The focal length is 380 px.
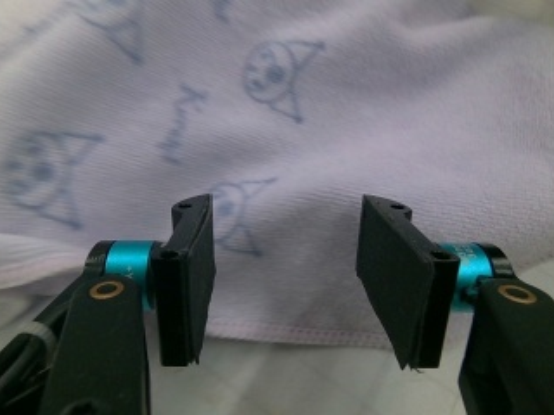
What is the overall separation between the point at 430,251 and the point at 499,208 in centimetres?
4.5

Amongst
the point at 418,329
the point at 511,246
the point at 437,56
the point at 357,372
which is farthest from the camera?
the point at 437,56

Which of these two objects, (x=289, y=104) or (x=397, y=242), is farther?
(x=289, y=104)

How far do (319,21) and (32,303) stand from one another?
14.6 centimetres

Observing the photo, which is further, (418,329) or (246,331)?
(246,331)

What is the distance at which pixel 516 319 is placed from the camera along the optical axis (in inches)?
2.53

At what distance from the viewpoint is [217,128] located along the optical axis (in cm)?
13.8

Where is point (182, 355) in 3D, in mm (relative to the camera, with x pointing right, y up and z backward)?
(-19, -30, -74)

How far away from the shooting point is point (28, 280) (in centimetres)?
10.2

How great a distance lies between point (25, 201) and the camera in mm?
129

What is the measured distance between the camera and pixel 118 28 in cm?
14.8

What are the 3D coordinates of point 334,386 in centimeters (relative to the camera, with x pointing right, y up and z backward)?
(1.9, -5.9, -12.6)

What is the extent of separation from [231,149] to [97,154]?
1.98 inches

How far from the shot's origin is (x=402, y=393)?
0.415ft

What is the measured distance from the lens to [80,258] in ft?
0.33

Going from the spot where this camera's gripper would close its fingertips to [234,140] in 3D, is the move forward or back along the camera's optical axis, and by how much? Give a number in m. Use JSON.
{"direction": "forward", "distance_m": 0.023}

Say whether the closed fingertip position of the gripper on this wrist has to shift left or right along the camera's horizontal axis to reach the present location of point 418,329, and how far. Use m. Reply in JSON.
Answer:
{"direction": "right", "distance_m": 0.026}

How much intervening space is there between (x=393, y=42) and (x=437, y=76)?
0.02m

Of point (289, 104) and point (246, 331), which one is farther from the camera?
point (289, 104)

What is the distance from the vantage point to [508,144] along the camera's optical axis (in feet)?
0.41

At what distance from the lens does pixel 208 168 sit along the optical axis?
13.6 cm

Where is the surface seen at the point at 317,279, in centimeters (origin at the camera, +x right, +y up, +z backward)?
(1.2, -2.2, -11.6)

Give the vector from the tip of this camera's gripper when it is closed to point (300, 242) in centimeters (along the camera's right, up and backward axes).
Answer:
(0.5, -0.3, -0.2)

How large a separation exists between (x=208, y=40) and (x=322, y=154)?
0.230ft

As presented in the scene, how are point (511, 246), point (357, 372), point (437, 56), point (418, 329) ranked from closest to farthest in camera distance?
point (418, 329) → point (511, 246) → point (357, 372) → point (437, 56)

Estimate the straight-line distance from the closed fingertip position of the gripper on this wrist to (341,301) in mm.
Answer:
28
